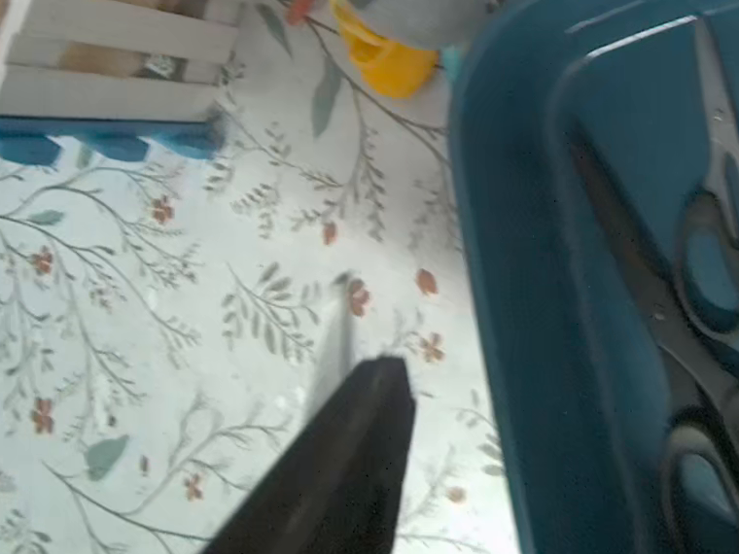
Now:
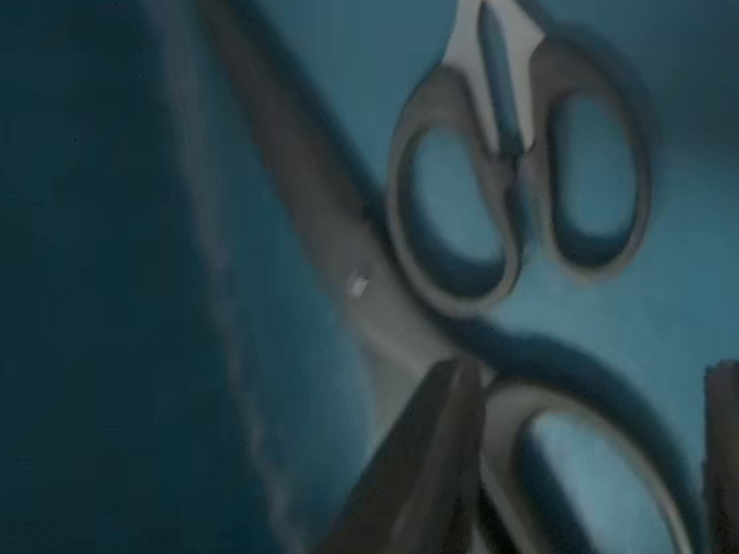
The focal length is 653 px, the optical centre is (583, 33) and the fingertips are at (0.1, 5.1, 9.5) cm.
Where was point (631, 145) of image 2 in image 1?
out of view
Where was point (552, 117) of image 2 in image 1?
out of view
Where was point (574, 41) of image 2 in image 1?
out of view
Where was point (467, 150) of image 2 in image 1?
[719, 241]
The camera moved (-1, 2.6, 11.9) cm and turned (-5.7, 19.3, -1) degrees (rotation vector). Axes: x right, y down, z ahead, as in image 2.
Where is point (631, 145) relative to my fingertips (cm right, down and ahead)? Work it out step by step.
Same point in image 1: out of view, so can't triangulate
Estimated depth: about 15.7 cm
Right of the camera: about 1.2 cm
Down from the camera: about 2.5 cm
Offset = (right, down, depth) - fingertips = (1.2, 2.5, 15.7) - (0.1, 5.1, 9.5) = (1.1, -2.6, 6.2) cm
Between the fingers? no
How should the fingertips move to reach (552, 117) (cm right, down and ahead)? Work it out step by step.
Same point in image 1: out of view, so can't triangulate
Estimated depth: about 16.0 cm
Right of the camera: about -0.8 cm
Down from the camera: about 1.9 cm
Offset = (right, down, depth) - fingertips = (-0.8, 1.9, 16.0) - (0.1, 5.1, 9.5) = (-0.9, -3.2, 6.5) cm
Between the fingers? no
